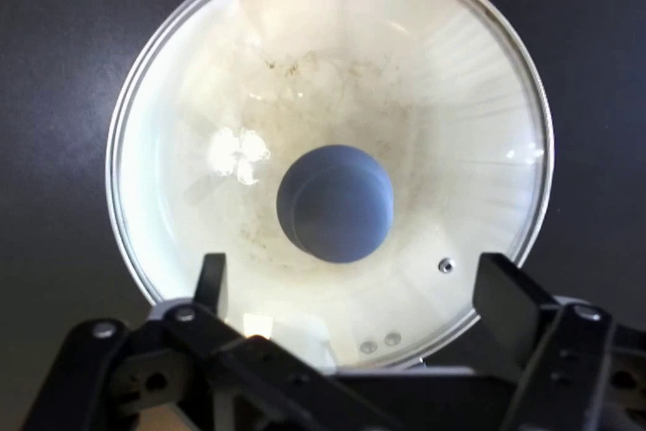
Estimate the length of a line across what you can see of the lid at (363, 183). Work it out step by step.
Real span ~ 27.1 cm
Endpoints: (108, 183), (549, 183)
Span in pixels = 549 - 108 = 441 px
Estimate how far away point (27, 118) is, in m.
0.35
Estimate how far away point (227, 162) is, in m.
0.35
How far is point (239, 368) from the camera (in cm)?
8.8
